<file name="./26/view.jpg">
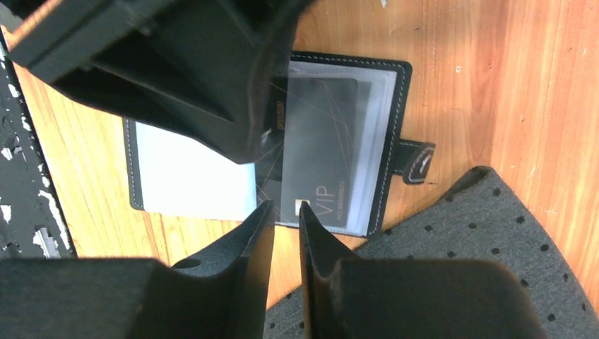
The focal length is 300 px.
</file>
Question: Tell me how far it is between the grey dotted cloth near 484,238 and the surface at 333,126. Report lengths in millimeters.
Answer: Just about 105 millimetres.

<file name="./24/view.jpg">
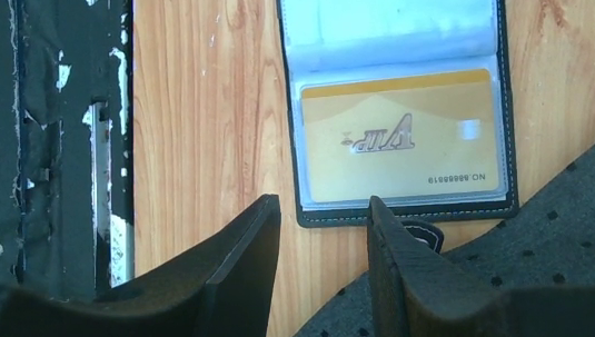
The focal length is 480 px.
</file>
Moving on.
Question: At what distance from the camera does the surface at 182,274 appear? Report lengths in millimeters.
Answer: I'd estimate 88 millimetres.

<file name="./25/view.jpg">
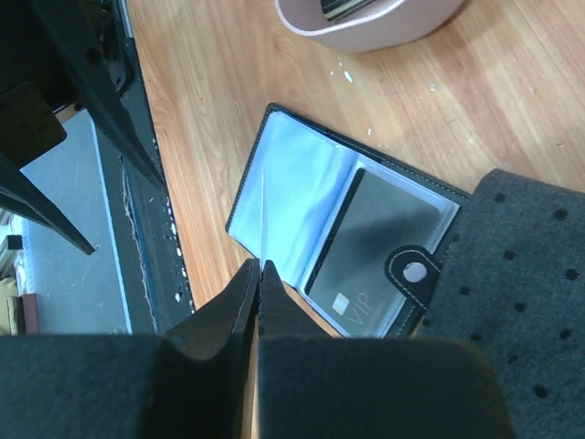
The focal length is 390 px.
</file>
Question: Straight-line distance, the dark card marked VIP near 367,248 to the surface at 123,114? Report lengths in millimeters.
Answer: roughly 153 millimetres

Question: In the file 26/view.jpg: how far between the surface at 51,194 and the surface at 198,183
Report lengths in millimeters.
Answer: Approximately 107 millimetres.

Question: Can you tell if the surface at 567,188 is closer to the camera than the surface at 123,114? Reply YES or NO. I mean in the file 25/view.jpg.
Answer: YES

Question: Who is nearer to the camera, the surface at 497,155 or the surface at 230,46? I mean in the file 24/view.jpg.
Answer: the surface at 497,155

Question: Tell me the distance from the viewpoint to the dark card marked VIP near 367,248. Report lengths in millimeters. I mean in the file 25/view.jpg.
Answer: Approximately 217 millimetres.

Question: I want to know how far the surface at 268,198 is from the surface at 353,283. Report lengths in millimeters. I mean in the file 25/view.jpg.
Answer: Estimated: 84 millimetres.

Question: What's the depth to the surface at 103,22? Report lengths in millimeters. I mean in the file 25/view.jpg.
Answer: 446 millimetres or so.

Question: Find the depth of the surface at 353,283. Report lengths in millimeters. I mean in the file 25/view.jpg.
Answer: The depth is 223 millimetres.

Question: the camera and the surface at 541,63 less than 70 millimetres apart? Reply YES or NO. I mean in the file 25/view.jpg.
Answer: NO

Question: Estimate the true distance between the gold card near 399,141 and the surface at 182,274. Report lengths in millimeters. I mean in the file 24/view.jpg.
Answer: Best guess: 145 millimetres.

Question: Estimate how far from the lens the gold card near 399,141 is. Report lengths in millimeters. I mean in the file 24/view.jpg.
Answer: Somewhere near 214 millimetres.

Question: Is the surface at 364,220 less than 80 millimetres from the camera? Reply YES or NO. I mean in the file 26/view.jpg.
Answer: NO

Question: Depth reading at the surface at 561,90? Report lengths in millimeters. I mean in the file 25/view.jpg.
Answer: The surface at 561,90 sits about 166 millimetres away.

